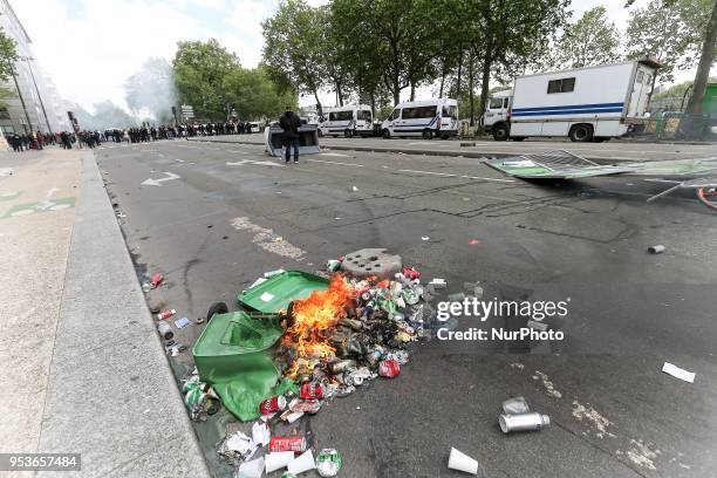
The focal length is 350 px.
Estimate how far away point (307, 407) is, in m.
1.967
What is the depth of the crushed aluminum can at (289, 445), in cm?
172.0
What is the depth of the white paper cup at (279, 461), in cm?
165.8
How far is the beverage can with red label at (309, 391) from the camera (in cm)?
202.9
